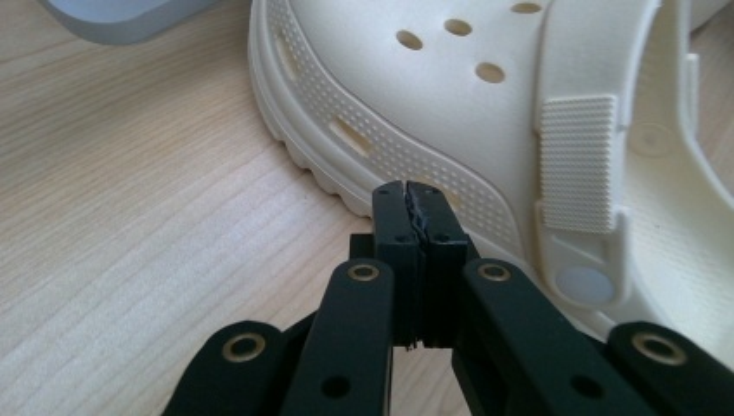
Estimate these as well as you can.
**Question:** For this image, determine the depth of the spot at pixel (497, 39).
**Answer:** about 4.4 in

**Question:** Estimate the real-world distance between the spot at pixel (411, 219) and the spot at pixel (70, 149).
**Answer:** about 5.3 in

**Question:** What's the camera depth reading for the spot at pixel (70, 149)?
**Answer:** about 5.5 in

